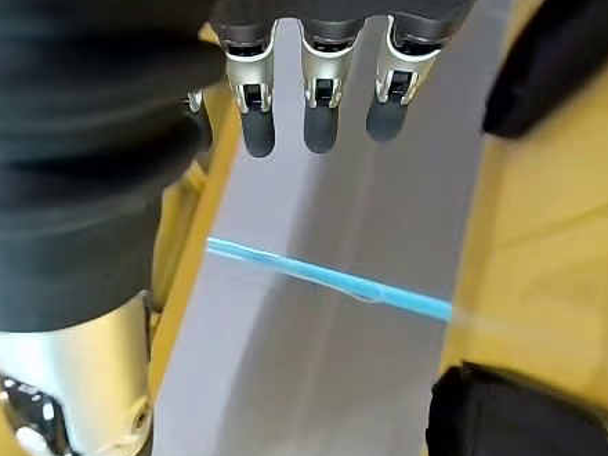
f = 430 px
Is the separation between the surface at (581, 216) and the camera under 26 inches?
yes
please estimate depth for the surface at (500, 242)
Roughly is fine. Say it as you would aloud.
twenty inches
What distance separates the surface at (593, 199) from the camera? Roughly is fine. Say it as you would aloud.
fifteen inches
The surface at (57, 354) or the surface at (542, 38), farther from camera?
the surface at (542, 38)
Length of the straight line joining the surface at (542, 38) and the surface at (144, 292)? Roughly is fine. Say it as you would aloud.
twenty inches
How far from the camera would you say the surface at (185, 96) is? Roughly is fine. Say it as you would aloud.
three inches
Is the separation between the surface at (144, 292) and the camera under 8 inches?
yes
